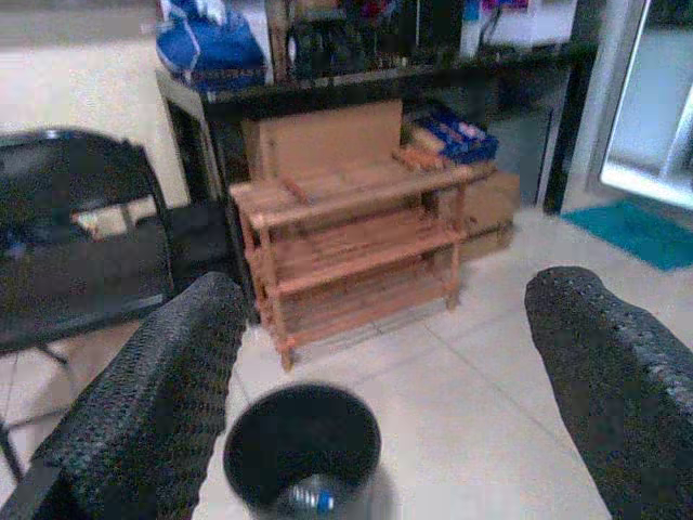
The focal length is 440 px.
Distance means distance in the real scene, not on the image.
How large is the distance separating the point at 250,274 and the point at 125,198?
0.473m

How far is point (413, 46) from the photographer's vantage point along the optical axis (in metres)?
1.195

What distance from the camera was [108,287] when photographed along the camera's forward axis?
0.868 metres

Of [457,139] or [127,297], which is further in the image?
[457,139]

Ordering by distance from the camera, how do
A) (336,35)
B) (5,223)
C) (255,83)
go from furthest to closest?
(336,35), (255,83), (5,223)

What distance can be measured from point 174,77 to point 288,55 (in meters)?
0.339

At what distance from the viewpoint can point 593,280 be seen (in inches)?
3.62

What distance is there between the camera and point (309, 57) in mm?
1158

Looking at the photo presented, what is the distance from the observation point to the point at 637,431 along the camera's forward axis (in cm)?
6.5

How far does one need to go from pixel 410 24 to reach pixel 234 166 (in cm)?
60.6

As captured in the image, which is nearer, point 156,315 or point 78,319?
point 156,315

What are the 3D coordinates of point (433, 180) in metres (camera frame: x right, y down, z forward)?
(0.200, -0.189, 1.061)

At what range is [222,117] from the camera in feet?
3.347

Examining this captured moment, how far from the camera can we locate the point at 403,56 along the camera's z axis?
122.1 centimetres

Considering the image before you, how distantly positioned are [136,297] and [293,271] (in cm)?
38.5

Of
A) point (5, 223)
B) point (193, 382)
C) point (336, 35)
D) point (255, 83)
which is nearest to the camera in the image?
point (193, 382)

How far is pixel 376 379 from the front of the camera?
109.3cm

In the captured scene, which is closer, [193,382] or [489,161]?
[193,382]

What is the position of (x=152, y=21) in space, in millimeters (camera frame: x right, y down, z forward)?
(-631, -755, 1385)

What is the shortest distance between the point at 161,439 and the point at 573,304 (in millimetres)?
76

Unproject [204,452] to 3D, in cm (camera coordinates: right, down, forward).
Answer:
(-2.6, 3.5, 7.8)

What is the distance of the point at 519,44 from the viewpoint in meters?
1.413

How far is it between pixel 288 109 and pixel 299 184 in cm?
19.0
